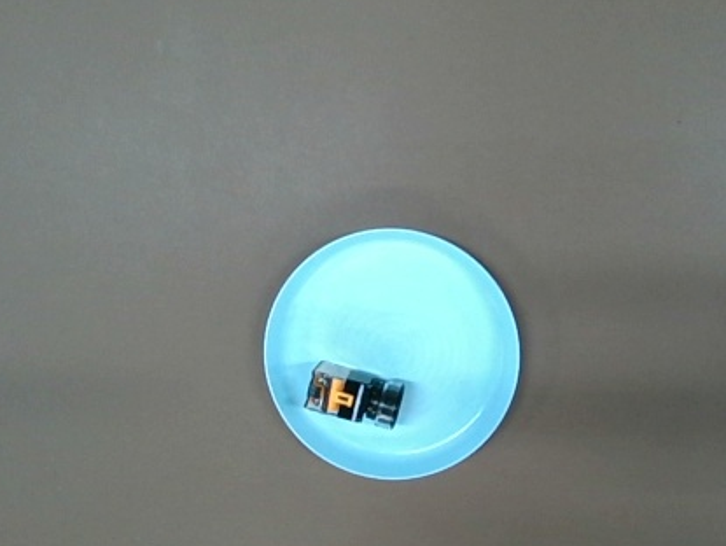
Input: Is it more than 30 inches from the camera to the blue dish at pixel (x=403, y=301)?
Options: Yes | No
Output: No
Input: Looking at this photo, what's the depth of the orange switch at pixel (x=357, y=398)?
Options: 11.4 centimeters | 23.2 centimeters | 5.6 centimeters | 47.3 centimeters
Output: 47.3 centimeters
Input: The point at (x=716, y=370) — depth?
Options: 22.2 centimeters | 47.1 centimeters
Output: 47.1 centimeters
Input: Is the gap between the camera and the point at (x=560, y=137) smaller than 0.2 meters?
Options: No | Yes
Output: No
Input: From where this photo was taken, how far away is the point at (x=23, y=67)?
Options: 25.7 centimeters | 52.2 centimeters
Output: 52.2 centimeters
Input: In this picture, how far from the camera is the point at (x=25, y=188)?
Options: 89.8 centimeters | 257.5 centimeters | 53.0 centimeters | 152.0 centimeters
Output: 53.0 centimeters
